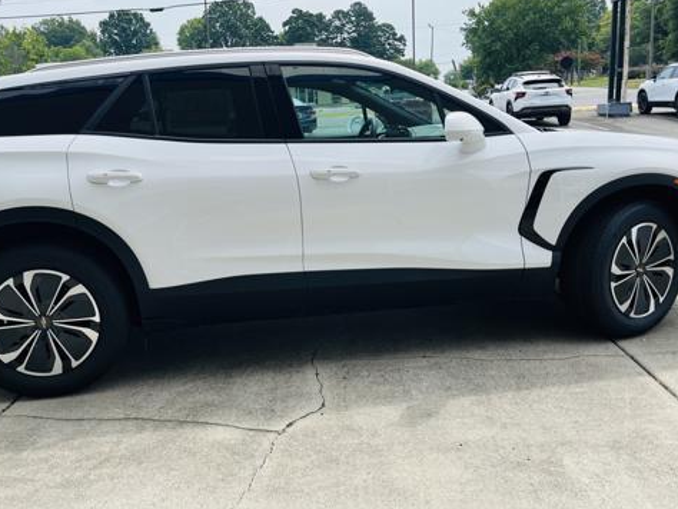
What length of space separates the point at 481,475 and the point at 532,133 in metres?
2.10

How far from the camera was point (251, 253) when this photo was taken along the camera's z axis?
385 centimetres

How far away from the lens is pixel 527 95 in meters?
23.5

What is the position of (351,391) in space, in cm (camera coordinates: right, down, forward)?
(6, 70, 380)

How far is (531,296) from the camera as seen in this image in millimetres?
4299

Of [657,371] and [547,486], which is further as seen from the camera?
[657,371]

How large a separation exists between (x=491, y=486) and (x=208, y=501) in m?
1.09

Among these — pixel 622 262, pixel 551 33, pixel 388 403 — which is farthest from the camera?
pixel 551 33

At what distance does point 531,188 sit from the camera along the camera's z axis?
416 centimetres

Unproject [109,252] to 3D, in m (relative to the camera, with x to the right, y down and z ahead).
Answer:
(-1.21, -0.01, 3.82)

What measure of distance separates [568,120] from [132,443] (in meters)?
23.4

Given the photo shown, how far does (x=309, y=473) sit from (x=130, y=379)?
4.93 ft

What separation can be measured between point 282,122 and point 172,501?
2028 mm

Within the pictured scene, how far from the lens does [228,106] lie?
12.8 feet

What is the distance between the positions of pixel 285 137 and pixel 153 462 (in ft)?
5.84

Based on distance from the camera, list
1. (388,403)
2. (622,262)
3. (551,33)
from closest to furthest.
(388,403) < (622,262) < (551,33)

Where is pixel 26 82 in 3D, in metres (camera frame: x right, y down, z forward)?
(-1.64, -0.91, 3.77)

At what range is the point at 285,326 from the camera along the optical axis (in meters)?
4.88

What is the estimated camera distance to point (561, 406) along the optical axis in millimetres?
3570

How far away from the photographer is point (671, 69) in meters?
24.3

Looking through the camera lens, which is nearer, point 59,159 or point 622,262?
point 59,159

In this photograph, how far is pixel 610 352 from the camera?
4.27m

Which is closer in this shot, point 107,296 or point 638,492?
point 638,492
